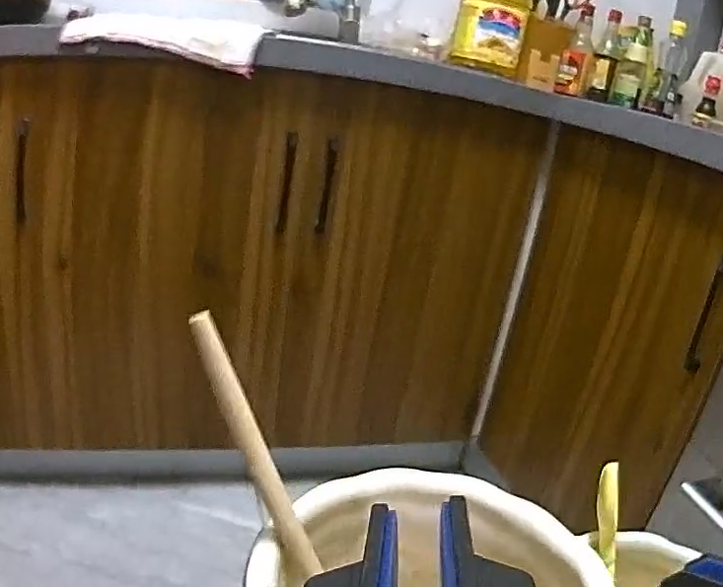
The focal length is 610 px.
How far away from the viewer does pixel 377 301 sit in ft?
3.384

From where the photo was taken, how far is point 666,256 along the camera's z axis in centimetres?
72.8

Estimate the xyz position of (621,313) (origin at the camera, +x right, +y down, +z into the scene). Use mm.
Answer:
(369, 22, 809)

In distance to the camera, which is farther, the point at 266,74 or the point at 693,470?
the point at 266,74

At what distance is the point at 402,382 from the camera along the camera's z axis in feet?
3.645

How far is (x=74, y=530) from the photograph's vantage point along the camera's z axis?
0.912 metres

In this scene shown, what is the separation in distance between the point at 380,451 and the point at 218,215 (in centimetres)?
56.0

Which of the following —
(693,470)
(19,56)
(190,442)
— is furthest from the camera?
(190,442)

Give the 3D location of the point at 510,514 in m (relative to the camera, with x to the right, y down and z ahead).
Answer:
(0.038, 0.056, 0.144)

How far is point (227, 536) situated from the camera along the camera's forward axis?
98.4cm

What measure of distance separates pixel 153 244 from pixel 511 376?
666mm

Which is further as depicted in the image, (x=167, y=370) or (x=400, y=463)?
(x=400, y=463)

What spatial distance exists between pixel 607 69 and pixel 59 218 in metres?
1.068

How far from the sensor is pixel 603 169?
0.864 metres

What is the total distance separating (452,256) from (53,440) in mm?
776

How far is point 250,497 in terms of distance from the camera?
1089 mm

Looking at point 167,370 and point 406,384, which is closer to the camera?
point 167,370

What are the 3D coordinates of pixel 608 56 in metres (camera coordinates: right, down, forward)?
(0.503, -0.516, 1.143)

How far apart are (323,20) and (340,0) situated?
0.058 meters

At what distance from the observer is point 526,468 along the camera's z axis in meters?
1.017

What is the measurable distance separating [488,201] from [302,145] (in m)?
0.333

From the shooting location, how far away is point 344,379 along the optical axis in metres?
1.074

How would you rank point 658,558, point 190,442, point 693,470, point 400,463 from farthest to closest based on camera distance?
point 400,463 → point 190,442 → point 693,470 → point 658,558
